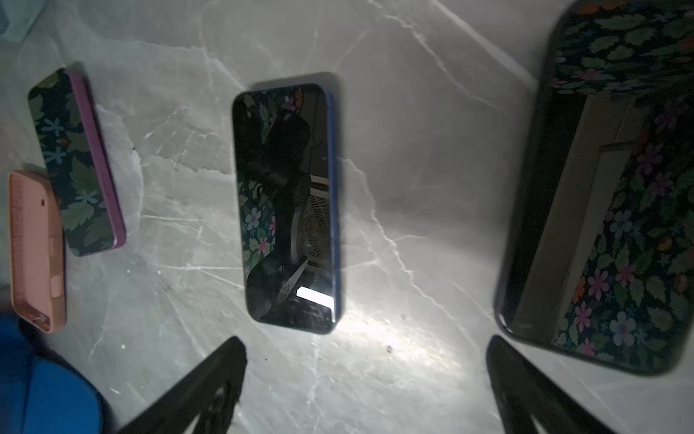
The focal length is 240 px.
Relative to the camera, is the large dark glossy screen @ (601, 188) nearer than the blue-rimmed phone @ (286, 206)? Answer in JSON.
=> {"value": true}
